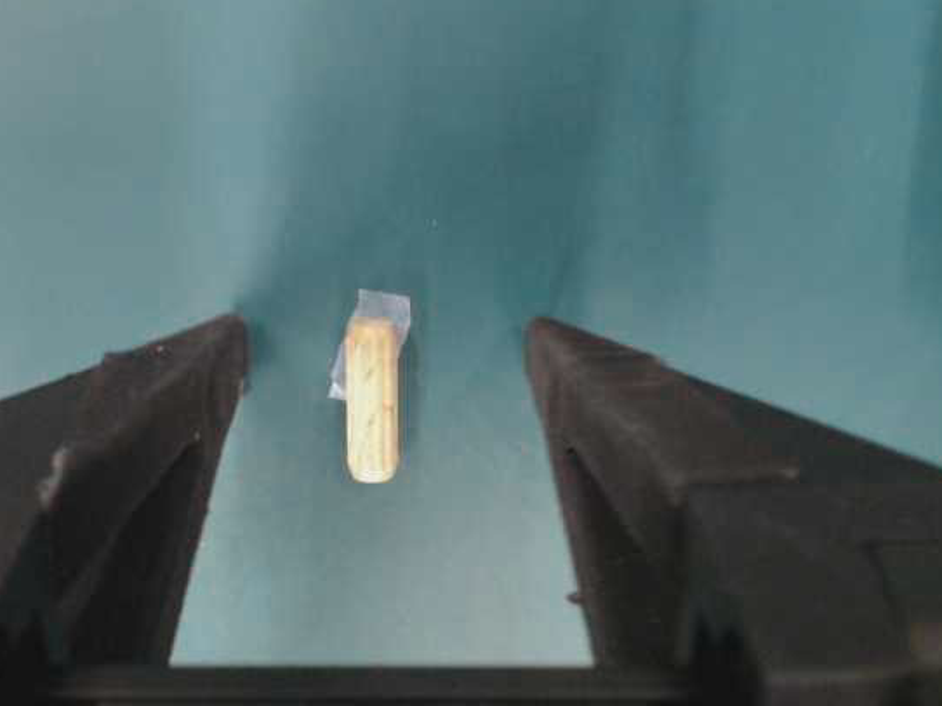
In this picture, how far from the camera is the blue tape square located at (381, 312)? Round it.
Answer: Approximately 18 cm
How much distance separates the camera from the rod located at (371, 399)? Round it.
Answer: Approximately 18 cm
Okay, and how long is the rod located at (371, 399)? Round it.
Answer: Approximately 3 cm
